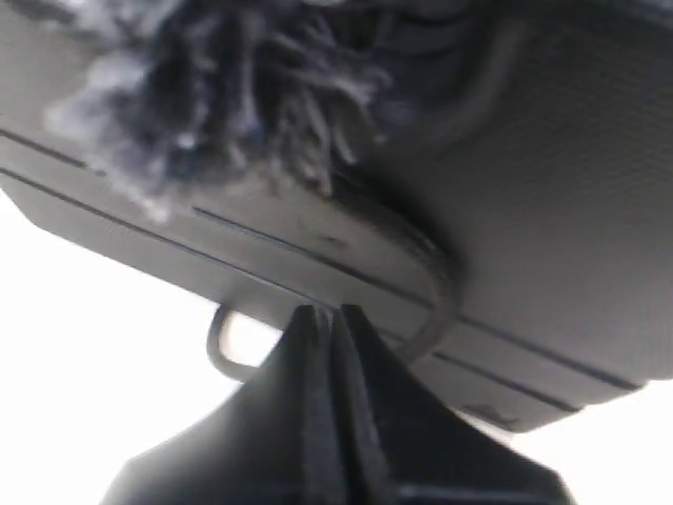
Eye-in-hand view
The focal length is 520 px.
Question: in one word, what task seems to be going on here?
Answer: grasping

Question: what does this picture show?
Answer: a blurry close-up of a dark grey case-like object with a cord or loop on it and something fluffy and greyish on top, against a bright white background.

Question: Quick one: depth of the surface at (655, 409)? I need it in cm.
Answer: The depth is 24 cm.

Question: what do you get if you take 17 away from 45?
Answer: it's 28

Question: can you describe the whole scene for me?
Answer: a dark grey, case-like object with long seams along its side sits at an angle against a very bright white background. a fuzzy grey clump rests near the top, and a thin cord or strap curves down over the side. dark gripper fingers poke in from the bottom, and the whole shot is pretty blurry.

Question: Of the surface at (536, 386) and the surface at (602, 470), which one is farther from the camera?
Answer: The surface at (602, 470) is the farther one.

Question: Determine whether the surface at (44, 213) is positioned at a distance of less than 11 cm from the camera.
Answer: no

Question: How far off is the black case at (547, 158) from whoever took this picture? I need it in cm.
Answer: I'd estimate 9 cm.

